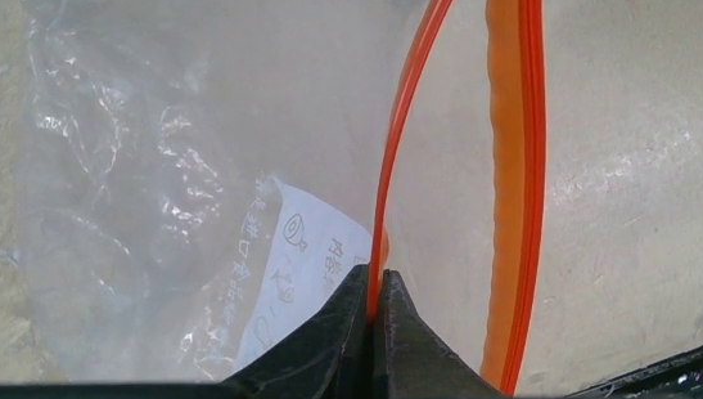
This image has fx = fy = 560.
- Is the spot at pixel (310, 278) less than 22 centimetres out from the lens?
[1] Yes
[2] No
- 2
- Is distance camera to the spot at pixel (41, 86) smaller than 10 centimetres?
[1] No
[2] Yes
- 1
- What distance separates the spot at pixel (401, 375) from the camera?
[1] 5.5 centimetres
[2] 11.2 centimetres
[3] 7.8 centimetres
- 3
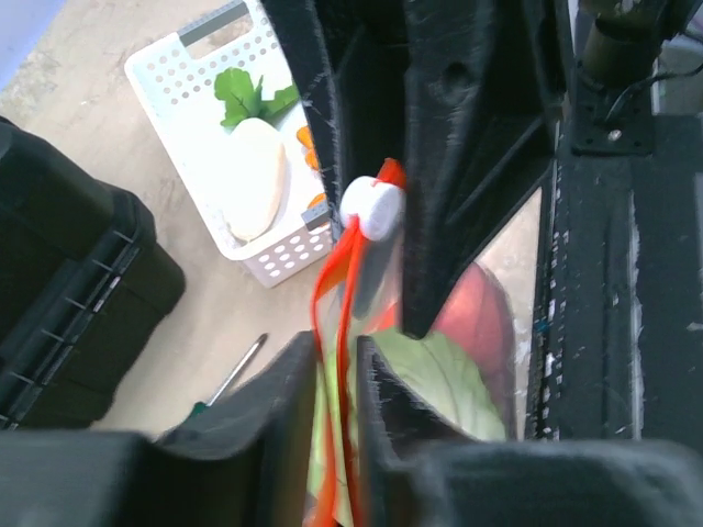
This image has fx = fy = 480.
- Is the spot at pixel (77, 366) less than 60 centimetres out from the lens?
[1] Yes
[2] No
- 1
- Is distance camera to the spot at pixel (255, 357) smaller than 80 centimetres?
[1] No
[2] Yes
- 2
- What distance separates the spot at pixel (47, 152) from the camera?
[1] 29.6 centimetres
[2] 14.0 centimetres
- 1
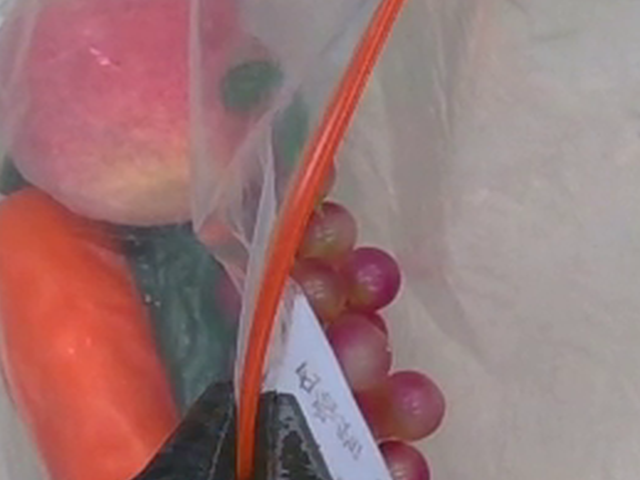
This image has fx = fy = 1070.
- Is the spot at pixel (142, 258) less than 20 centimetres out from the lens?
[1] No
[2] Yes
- 1
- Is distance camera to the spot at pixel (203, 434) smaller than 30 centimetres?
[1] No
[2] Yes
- 2
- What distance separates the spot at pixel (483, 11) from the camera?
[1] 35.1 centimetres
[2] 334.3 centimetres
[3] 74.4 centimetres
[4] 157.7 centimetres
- 1
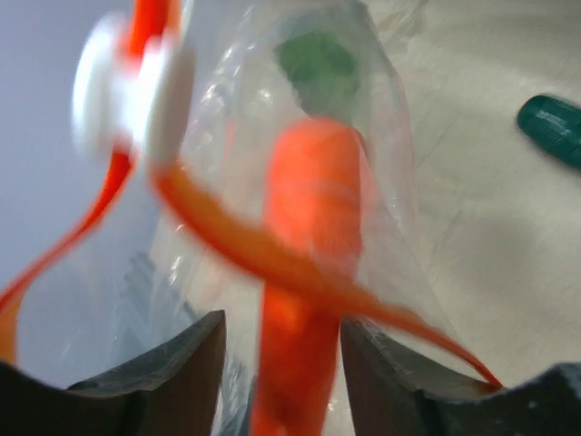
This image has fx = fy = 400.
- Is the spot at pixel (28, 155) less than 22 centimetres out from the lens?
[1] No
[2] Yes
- 1
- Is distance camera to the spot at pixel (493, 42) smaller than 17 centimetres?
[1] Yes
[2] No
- 2
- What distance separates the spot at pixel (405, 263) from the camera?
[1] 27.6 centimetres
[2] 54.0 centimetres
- 1
